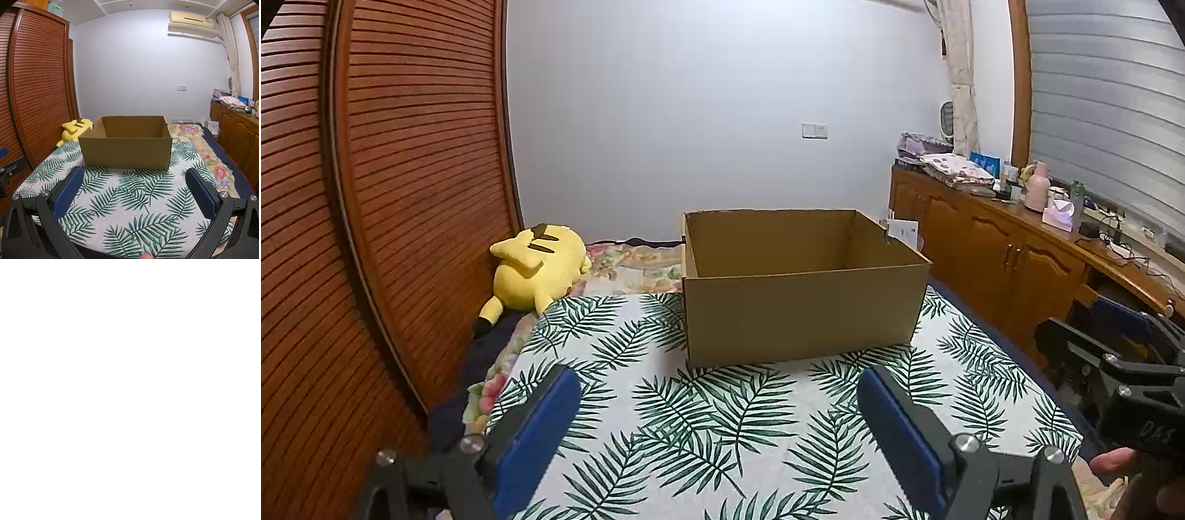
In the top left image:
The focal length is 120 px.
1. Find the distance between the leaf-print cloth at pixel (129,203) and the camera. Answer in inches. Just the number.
11.0
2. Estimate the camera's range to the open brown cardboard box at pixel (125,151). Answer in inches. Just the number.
15.0
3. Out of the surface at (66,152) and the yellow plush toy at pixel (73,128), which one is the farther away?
yellow plush toy at pixel (73,128)
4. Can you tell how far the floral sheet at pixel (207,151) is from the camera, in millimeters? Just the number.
881
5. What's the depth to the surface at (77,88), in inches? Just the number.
84.6
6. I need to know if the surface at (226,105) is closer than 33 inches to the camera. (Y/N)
N
